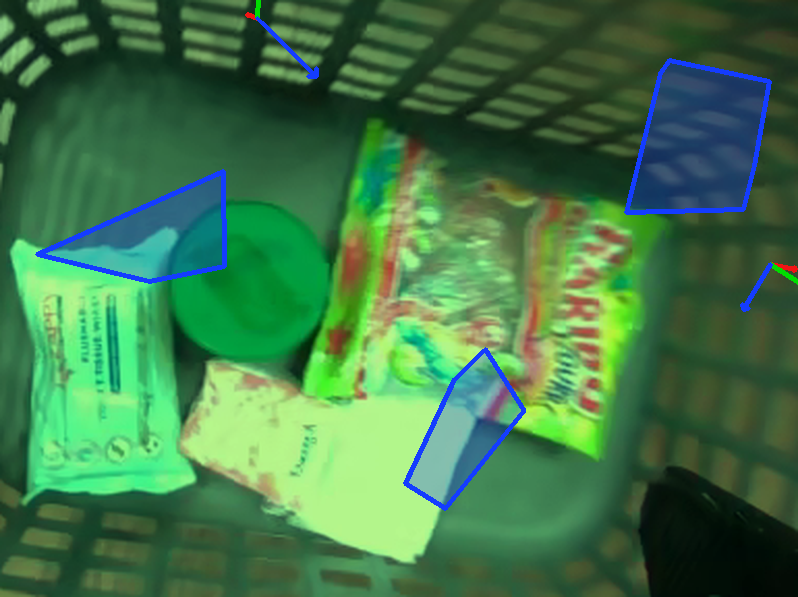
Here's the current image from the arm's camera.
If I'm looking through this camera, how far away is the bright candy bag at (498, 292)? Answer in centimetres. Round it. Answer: 33 cm.
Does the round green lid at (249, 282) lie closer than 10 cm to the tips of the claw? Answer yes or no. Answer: No.
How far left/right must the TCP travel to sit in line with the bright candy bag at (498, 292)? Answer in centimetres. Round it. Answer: 10 cm right.
